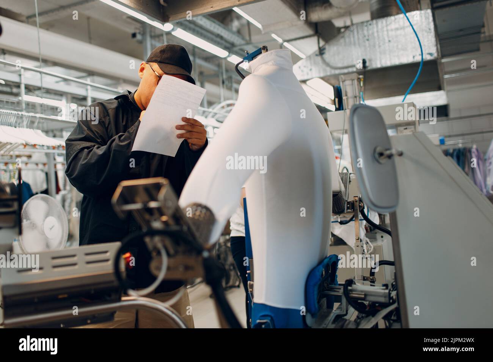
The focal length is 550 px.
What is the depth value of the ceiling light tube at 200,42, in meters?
About 4.94 m.
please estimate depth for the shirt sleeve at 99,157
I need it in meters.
About 2.11 m.
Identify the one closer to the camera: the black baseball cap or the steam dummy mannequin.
The steam dummy mannequin.
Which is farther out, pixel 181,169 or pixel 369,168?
Pixel 181,169.
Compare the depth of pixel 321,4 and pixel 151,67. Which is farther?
Pixel 321,4.
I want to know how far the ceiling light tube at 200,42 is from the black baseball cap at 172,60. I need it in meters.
About 2.76 m.
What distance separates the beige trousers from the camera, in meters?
About 2.20 m.
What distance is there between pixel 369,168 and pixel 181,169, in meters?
About 1.04 m.
